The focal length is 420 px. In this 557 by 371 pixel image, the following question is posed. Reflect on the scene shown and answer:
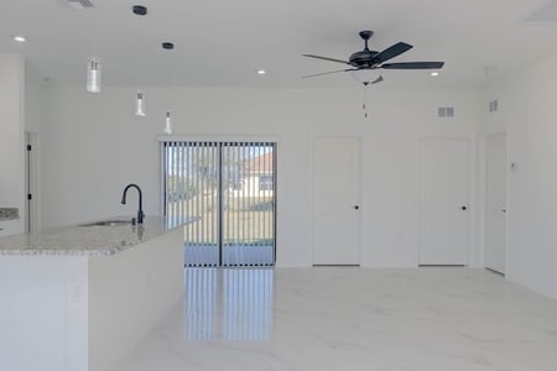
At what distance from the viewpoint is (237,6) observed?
3.62 meters

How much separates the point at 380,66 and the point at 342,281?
307 centimetres

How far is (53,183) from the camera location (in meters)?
6.76

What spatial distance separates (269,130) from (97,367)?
453 cm

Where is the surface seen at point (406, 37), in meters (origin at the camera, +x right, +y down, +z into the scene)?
(1.33, -1.53, 4.29)

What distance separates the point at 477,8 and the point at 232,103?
13.1 feet

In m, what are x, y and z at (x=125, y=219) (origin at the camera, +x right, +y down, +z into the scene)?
(-1.60, 0.36, 4.52)

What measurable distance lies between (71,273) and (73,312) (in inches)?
9.3

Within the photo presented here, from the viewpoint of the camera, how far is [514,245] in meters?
5.66

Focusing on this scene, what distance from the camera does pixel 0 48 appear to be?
4.99 metres

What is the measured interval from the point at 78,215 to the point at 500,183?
6505 millimetres

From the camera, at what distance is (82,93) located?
6.74 metres

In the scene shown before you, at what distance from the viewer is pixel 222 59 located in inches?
205

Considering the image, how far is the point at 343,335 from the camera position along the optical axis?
3.74m

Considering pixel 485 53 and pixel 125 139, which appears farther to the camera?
pixel 125 139

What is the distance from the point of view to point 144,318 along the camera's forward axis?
3.70 metres

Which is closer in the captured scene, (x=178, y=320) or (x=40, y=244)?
(x=40, y=244)

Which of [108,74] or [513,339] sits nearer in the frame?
[513,339]

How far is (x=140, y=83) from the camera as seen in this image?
21.5ft

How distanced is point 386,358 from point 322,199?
3.76m

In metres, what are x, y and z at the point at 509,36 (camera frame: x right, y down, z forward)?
(2.41, -1.55, 4.28)

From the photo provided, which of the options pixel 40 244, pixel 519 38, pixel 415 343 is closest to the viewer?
pixel 40 244

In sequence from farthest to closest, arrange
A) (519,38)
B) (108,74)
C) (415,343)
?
(108,74) → (519,38) → (415,343)
